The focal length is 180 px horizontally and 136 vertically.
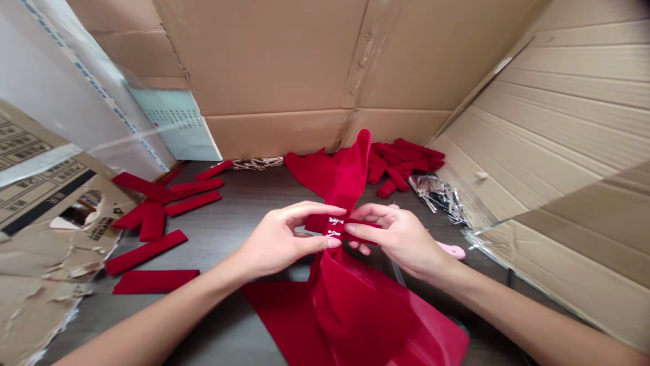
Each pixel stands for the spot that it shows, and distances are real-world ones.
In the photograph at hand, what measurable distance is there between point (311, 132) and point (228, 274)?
426 millimetres

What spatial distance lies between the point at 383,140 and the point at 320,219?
17.07 inches

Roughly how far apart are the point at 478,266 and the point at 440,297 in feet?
0.33

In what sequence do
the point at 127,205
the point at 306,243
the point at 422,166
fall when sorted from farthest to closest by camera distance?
the point at 422,166, the point at 127,205, the point at 306,243

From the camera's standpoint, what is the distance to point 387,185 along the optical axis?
0.45 meters

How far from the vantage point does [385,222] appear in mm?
255

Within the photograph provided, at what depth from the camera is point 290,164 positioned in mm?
482

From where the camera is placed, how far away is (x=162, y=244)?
9.34 inches

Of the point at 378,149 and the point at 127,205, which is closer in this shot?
the point at 127,205

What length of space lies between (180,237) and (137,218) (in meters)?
0.09

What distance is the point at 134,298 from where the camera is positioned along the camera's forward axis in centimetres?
18.3

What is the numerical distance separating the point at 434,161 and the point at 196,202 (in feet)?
1.89

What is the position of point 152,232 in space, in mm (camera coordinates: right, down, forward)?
(-273, 107, 239)

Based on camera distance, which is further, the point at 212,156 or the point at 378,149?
the point at 378,149

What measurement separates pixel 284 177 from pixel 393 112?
35.4 centimetres

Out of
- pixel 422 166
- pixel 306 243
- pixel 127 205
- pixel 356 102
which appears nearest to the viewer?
pixel 306 243

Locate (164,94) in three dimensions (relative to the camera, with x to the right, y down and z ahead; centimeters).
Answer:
(-33.0, -24.3, 30.4)

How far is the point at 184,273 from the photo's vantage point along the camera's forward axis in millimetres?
220

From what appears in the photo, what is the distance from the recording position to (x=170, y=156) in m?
0.43

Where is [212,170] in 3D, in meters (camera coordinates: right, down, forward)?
(-0.291, -0.043, 0.413)

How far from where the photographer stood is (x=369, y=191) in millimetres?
441

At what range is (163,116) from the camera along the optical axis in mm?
342

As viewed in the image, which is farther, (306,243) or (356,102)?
(356,102)
